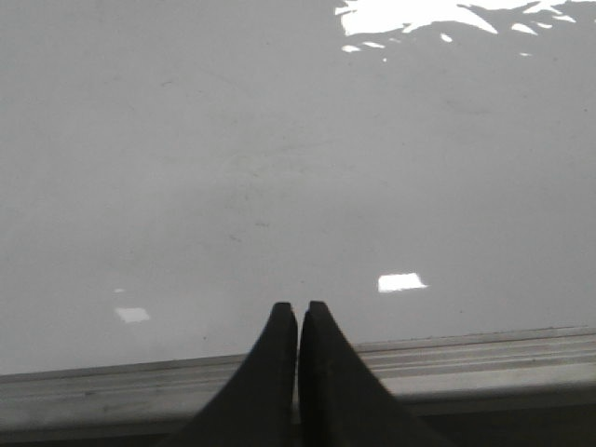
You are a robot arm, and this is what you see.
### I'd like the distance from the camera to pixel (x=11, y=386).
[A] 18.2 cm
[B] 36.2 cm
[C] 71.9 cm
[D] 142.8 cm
[A]

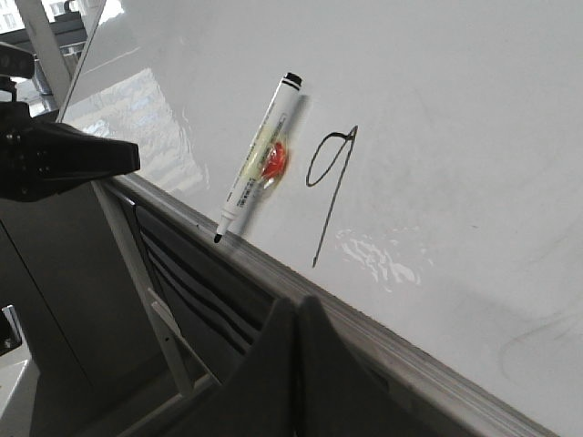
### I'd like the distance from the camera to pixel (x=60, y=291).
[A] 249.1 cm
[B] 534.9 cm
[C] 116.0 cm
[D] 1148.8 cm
[C]

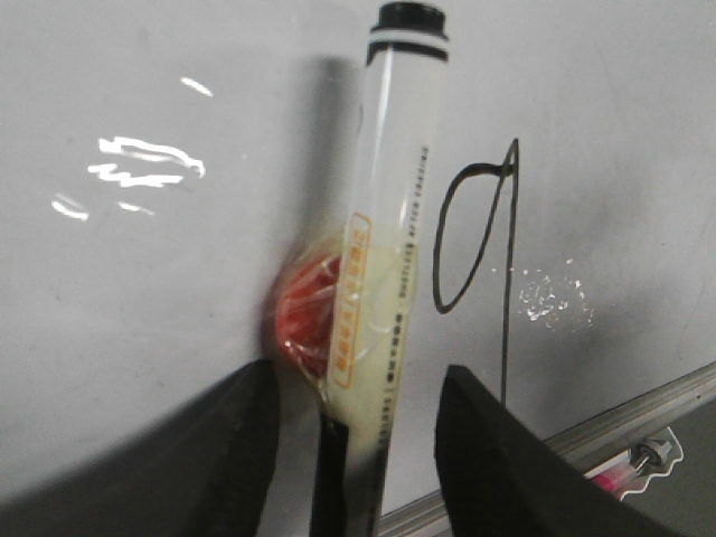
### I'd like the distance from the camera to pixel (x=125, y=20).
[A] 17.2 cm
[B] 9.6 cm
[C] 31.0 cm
[B]

